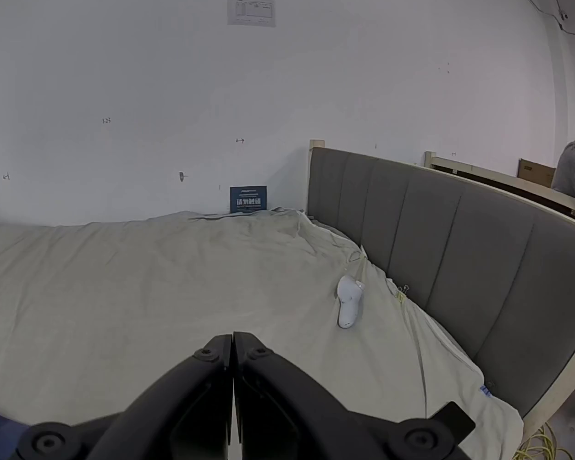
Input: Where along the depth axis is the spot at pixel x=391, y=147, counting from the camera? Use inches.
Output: 55.0in
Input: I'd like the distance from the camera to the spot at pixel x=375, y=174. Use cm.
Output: 71.1cm
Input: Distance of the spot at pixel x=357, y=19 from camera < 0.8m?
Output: nope
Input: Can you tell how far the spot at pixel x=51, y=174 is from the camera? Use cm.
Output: 86.7cm
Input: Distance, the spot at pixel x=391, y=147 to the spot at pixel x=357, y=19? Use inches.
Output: 29.0in
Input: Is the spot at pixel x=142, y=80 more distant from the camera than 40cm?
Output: yep
